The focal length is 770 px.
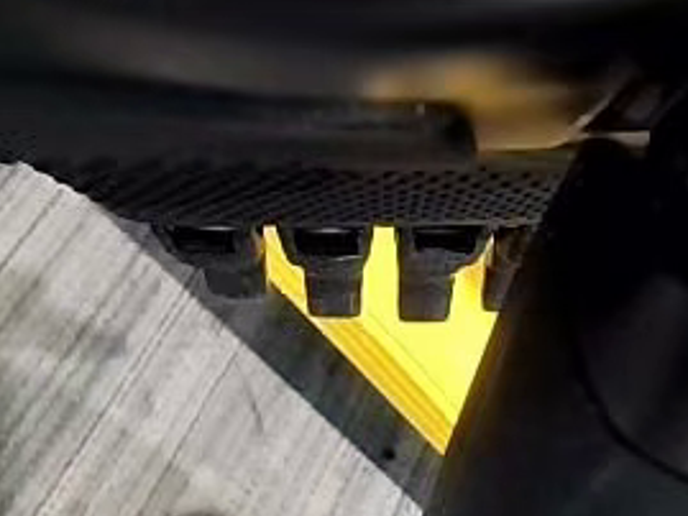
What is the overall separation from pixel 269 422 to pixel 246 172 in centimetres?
56.8

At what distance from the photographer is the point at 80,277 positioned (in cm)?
55.9

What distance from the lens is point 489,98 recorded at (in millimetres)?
60

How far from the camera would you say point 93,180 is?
0.082m

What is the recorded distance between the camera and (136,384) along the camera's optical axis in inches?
22.21

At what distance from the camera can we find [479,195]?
78 millimetres

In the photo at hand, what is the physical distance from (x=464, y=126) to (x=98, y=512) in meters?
0.532

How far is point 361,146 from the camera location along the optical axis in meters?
0.067

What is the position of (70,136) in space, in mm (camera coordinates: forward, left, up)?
(68, 23, 10)

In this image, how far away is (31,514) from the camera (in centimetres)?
50.5

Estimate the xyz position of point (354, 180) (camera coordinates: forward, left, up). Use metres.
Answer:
(0.077, -0.001, 0.007)

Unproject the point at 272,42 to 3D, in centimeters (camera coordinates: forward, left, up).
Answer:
(5.7, 0.5, 1.5)

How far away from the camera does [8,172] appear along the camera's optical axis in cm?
54.7

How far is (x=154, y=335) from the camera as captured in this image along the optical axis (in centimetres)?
58.0
